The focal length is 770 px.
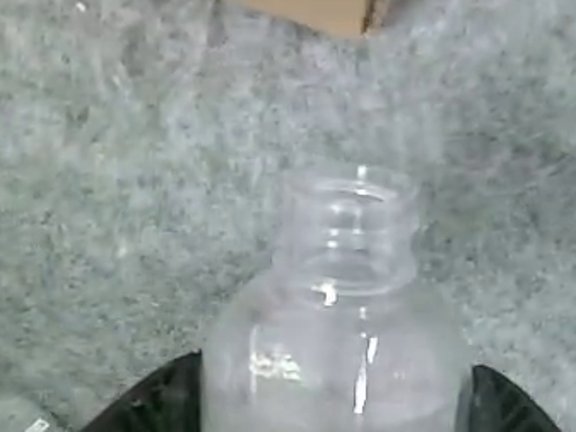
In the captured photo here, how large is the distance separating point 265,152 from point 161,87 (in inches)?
1.06

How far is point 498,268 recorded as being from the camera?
0.576 ft

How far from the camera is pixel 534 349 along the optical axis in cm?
17.7

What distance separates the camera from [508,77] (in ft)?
0.56

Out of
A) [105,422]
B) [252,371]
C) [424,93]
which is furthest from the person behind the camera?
[424,93]

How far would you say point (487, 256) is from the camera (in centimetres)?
17.5

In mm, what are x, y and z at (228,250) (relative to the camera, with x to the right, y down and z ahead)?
(-14, 8, 178)

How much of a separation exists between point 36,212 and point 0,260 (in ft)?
0.05

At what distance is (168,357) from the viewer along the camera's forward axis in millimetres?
181

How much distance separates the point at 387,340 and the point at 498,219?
5.3cm

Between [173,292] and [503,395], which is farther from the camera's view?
[173,292]

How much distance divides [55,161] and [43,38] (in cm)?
2.7

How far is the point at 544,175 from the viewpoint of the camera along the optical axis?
173mm

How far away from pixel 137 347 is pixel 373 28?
0.297 feet

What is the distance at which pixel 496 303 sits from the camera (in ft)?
0.58

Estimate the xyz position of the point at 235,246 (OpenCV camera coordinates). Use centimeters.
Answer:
(-1.2, 0.7, 17.8)

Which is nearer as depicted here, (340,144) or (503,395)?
(503,395)

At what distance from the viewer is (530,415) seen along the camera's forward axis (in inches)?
4.53

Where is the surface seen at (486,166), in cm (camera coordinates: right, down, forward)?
(4.5, -1.1, 17.3)

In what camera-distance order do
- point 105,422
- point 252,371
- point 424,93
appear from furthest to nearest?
1. point 424,93
2. point 252,371
3. point 105,422

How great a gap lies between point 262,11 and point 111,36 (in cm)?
3.4

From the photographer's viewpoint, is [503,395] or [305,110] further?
[305,110]

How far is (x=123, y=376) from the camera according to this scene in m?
0.18
